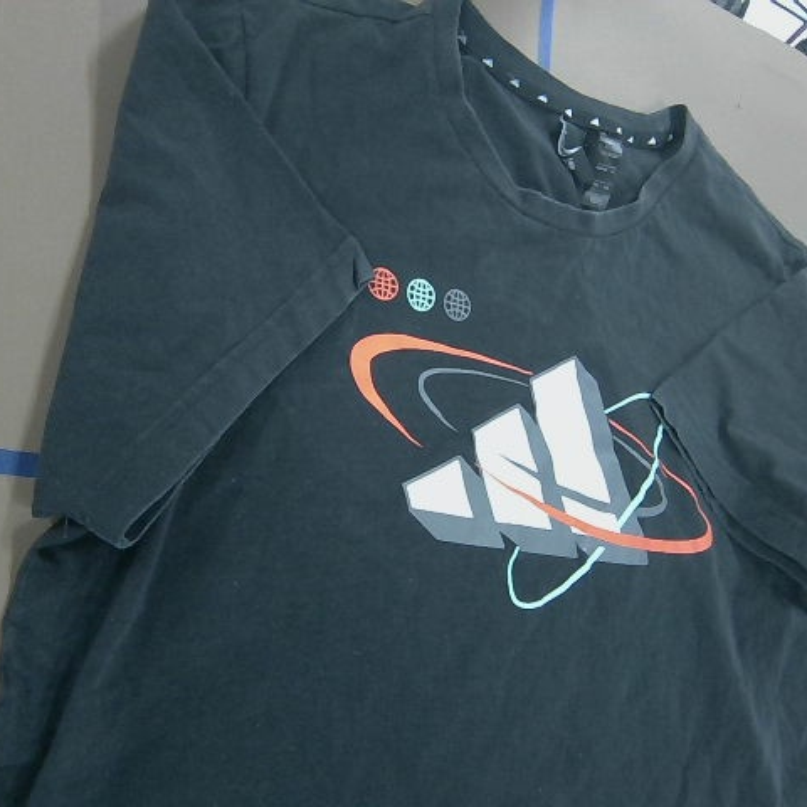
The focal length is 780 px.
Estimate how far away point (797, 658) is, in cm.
49.9
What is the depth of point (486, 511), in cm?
41.0
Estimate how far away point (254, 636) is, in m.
0.35
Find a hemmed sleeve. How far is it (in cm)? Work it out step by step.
Pixel: (217, 269)
Edge pixels: (87, 252), (342, 312)
Span in the image = √((342 − 87)² + (312 − 252)²) = 262 px
Actual span ≈ 12.1 cm
Distance from the camera = focal length × actual span / span in the image = 780 × 12.1 / 262 = 36.0 cm
